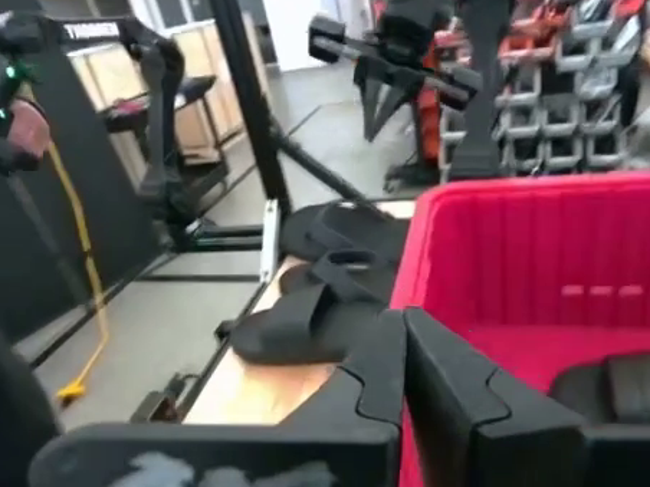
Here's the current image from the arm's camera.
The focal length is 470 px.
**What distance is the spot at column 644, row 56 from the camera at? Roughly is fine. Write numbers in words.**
Six feet.

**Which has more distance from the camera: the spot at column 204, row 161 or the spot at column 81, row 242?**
The spot at column 204, row 161.

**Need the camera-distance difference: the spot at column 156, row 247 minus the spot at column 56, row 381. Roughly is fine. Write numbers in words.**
Three feet.

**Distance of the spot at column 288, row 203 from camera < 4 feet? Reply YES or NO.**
YES.

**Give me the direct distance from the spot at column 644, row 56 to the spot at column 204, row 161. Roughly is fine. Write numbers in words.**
Ten feet.

